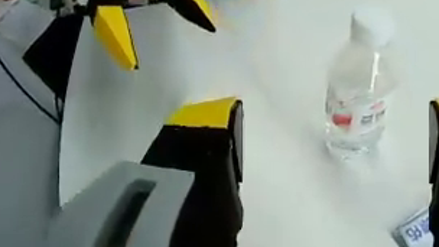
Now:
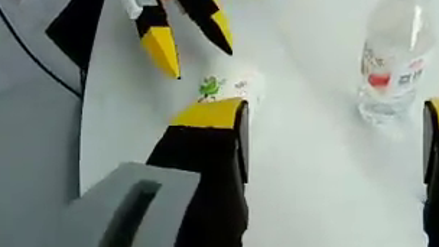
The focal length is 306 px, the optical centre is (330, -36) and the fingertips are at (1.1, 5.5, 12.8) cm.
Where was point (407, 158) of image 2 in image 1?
[375, 194]
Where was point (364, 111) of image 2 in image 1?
[332, 148]
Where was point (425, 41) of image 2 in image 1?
[385, 84]
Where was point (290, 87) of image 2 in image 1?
[263, 120]
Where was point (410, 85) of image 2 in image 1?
[374, 125]
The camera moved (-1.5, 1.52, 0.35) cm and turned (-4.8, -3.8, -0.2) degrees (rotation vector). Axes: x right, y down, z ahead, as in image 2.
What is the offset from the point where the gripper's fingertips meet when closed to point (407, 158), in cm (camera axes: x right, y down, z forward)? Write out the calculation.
Match in image 1: (375, 194)
Lens distortion: too large to triangulate
Estimated depth ≈ 24.7 cm
Right of the camera ≈ 7.6 cm
Down from the camera ≈ 18.9 cm
Offset = (right, down, depth) − fingertips = (7.6, 18.9, 24.7) − (1.1, 5.5, 12.8) = (6.5, 13.4, 11.9) cm
Is that point where the fingertips would close? no
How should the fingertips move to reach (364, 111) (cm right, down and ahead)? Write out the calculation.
Match in image 1: (332, 148)
Lens distortion: too large to triangulate
Estimated depth ≈ 28.4 cm
Right of the camera ≈ 3.5 cm
Down from the camera ≈ 15.0 cm
Offset = (right, down, depth) − fingertips = (3.5, 15.0, 28.4) − (1.1, 5.5, 12.8) = (2.4, 9.5, 15.6) cm
Is that point where the fingertips would close? no
